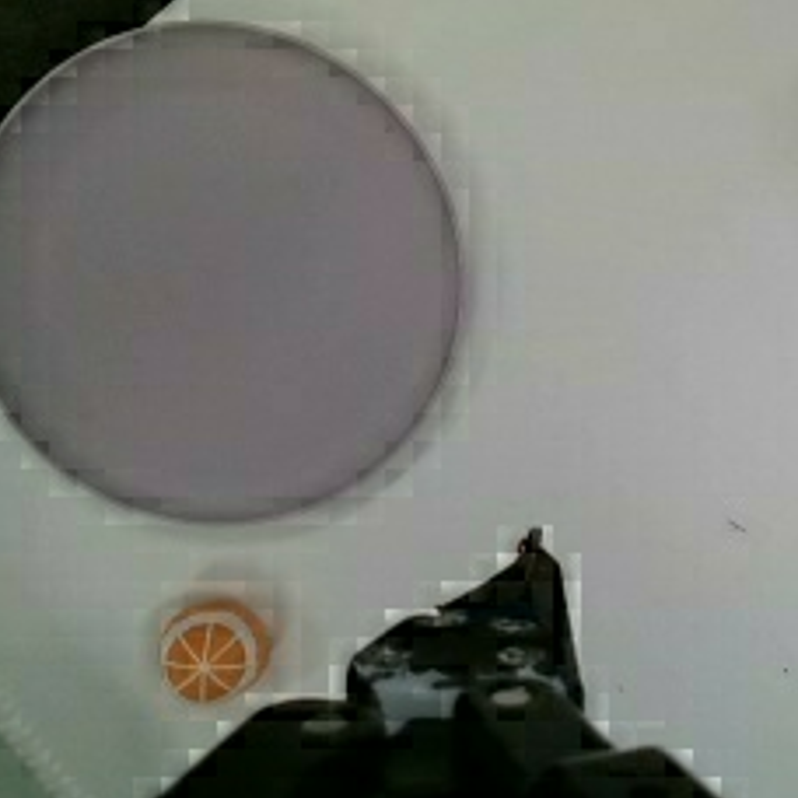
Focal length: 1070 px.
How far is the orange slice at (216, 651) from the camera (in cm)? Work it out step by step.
Actual span ≈ 5.0 cm
Endpoints: (162, 651), (267, 651)
Span in pixels = 267 - 162 = 105 px
Distance from the camera = focal length × actual span / span in pixels = 1070 × 5.0 / 105 = 51.0 cm
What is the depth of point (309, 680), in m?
0.524
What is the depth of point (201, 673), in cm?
51.3
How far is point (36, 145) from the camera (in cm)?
50.4
